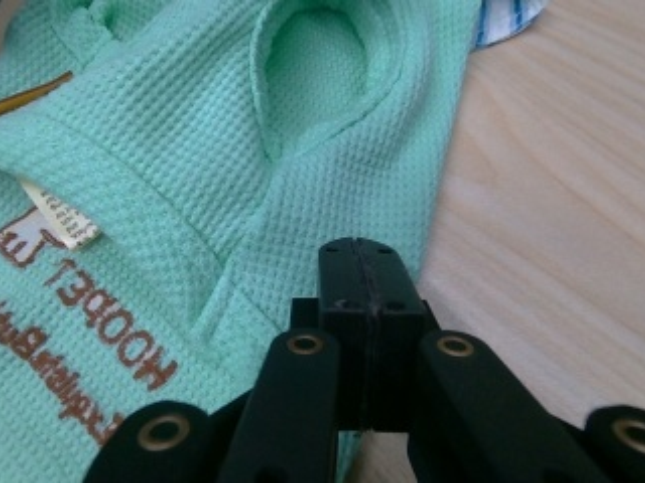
### Taking pixel x=134, y=282 as the reference, how far behind it is pixel x=460, y=51 in depth? In centimeters, please.
Close to 3.3 centimeters.

### Taking the waffle-knit cloth near x=136, y=151 as the reference, how far behind it is pixel x=490, y=21 in depth? In centimeters, please.
Close to 5.6 centimeters.

### Taking pixel x=480, y=359 as the reference, how far behind it is pixel x=553, y=278 in depth? In centimeters, please.
Close to 5.2 centimeters.

### Depth to pixel x=13, y=230, please. In centimeters, please.
It's roughly 12.5 centimeters from the lens.

### Distance from pixel x=460, y=51 to the waffle-knit cloth near x=136, y=151? In centimeters, please.
About 11.1 centimeters.

### If I drew a straight line from pixel x=188, y=347 to pixel x=553, y=278, how long would it be? In centimeters, please.
It comes to 9.6 centimeters.

### how far away is pixel x=13, y=230 from pixel x=134, y=282
In centimeters, please.
It's about 4.4 centimeters.

